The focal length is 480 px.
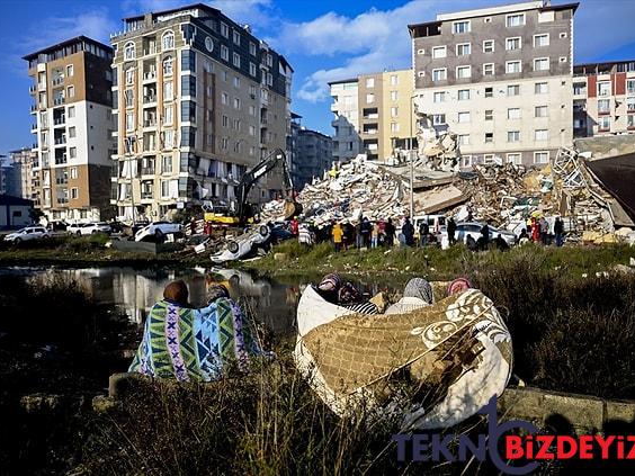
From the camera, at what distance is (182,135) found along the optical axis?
4979cm

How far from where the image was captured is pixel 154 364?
4.73 metres

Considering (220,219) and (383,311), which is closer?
(383,311)

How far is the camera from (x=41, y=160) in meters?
61.4

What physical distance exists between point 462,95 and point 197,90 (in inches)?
1112

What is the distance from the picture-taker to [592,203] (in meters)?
24.9

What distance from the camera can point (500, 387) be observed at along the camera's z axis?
370 centimetres

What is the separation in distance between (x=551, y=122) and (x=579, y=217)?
29680 mm

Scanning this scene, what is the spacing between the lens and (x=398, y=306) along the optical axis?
16.3 ft

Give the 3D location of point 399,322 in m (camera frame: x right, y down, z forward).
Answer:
(0.65, 0.68, 3.87)

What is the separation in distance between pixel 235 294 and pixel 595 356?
11.1 meters

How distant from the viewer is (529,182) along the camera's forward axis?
102ft

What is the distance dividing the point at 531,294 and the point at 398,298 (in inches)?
103

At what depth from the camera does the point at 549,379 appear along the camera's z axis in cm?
541

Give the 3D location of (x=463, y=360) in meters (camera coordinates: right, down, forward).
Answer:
(1.11, 0.93, 3.68)

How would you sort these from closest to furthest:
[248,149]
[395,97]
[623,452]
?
[623,452] < [248,149] < [395,97]

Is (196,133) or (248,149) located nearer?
(196,133)

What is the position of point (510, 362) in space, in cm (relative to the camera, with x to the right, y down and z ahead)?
(148, 96, 372)

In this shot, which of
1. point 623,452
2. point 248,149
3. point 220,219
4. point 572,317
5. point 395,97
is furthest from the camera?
point 395,97

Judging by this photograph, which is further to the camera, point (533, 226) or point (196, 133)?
point (196, 133)

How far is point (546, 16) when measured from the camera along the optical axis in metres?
49.5

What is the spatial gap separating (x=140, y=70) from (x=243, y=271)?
40.2 m

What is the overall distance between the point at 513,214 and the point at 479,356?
24962 mm
